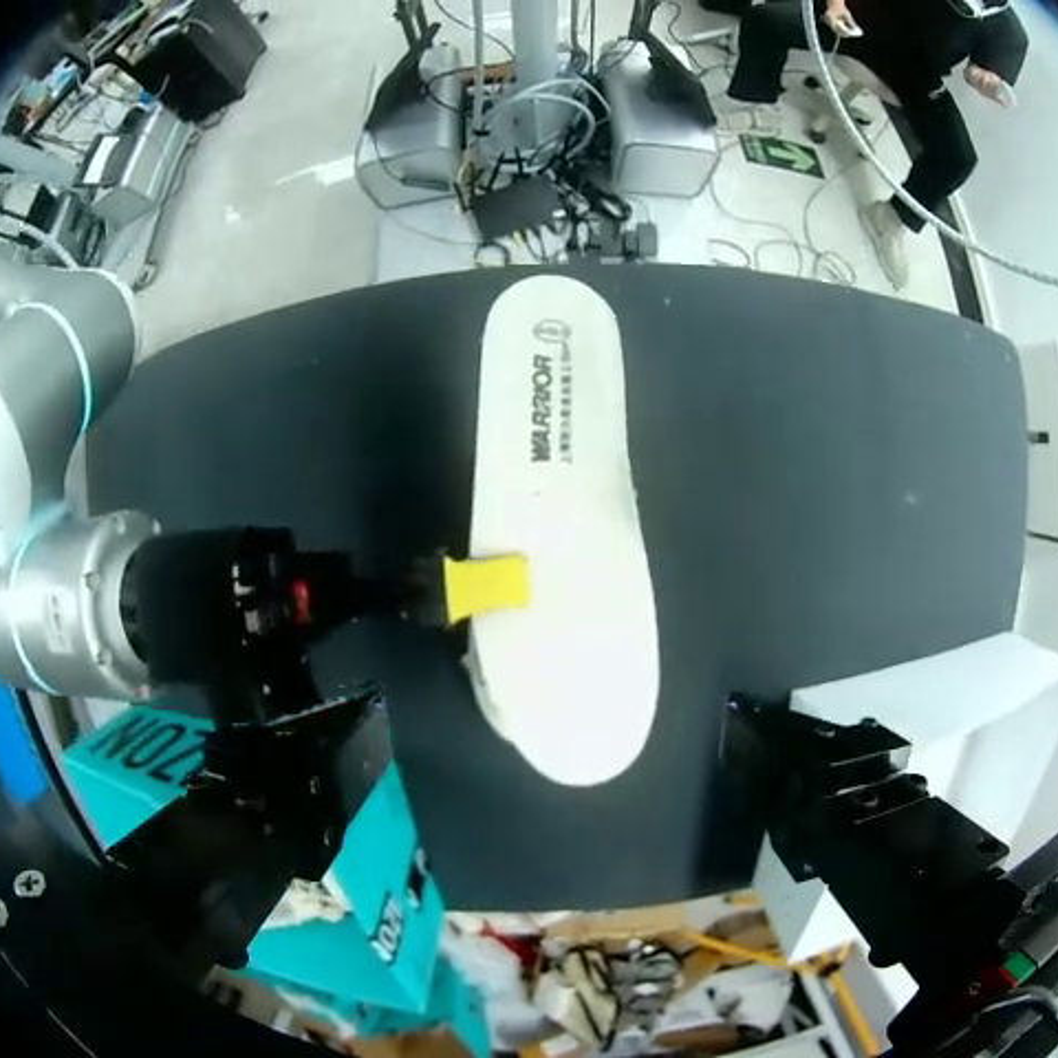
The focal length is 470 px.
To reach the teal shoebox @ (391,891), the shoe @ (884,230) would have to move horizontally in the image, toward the left.
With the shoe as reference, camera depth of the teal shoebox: closer.
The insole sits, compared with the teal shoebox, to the right in the photo.
